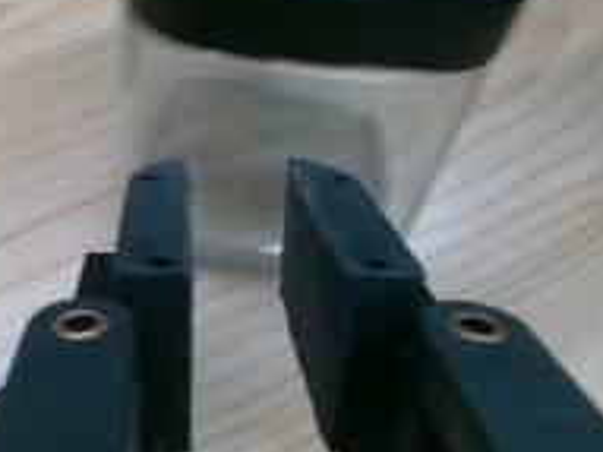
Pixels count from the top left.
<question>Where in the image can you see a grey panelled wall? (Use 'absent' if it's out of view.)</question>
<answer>absent</answer>
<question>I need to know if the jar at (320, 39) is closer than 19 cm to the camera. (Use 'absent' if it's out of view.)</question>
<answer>Yes.</answer>
